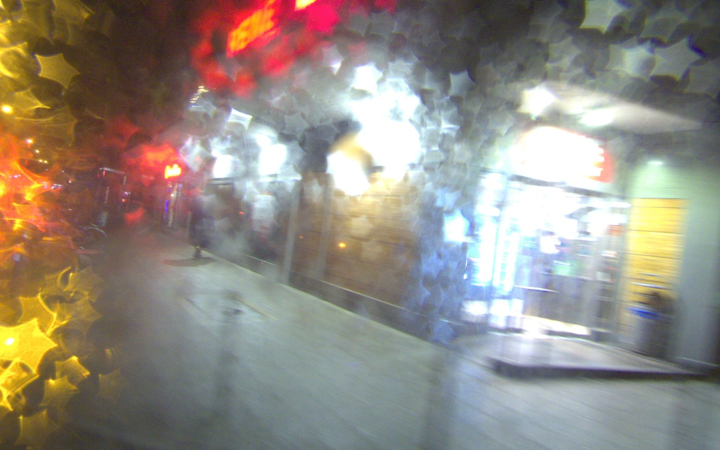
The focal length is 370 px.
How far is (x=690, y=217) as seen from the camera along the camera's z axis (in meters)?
5.36

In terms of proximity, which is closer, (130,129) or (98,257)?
(98,257)

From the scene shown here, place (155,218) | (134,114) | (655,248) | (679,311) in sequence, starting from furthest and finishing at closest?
(134,114) > (155,218) > (655,248) > (679,311)

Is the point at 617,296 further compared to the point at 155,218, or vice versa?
the point at 155,218

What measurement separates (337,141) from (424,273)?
11.0 ft

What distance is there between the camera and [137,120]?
23.9 meters

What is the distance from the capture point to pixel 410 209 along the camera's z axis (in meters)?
5.69

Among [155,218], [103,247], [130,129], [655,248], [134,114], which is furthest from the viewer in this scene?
[130,129]

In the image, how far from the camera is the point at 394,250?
586 centimetres

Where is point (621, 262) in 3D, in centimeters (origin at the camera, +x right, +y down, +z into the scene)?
(423, 43, 603)

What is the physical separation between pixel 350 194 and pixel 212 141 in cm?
692

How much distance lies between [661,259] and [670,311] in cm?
75

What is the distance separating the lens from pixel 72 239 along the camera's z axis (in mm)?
8726

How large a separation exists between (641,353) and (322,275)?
5310 millimetres

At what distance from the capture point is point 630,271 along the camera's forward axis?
5974 millimetres

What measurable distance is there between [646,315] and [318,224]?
223 inches

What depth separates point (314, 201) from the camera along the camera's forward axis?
25.6 ft

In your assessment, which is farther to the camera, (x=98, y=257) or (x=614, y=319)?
(x=98, y=257)

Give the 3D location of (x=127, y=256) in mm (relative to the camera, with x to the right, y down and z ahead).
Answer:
(-6114, 536, 9673)

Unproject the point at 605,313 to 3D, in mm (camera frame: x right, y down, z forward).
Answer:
(4157, 1289, 6321)

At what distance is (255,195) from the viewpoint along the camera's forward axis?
33.3 ft

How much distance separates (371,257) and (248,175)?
589 cm

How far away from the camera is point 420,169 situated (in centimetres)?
559
